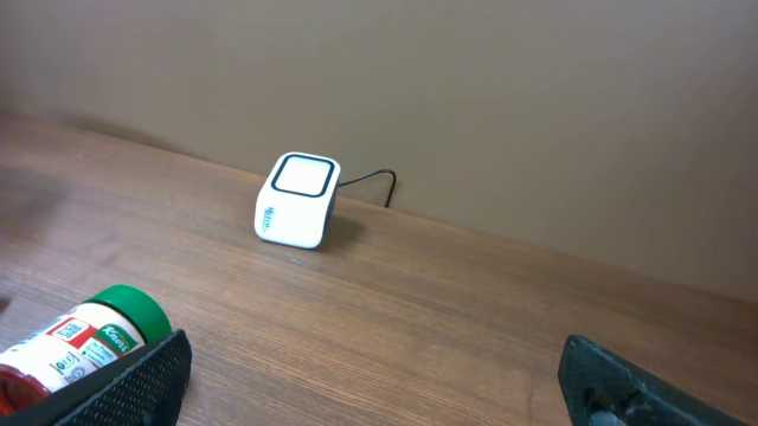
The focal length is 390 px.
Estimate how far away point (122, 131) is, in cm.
75.7
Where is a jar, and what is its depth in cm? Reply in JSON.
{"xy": [120, 321], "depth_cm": 25.8}
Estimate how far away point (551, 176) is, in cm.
57.0
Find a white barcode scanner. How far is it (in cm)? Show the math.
Pixel: (299, 191)
Endpoints: (261, 191), (332, 206)
Size in pixels = sqrt((332 - 261)^2 + (206 - 191)^2) = 73 px
Actual size ≈ 9.2 cm
Depth = focal length * actual size / size in pixels = 390 * 9.2 / 73 = 49.2 cm
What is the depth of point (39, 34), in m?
0.721
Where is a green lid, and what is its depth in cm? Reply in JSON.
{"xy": [122, 297], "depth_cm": 27.4}
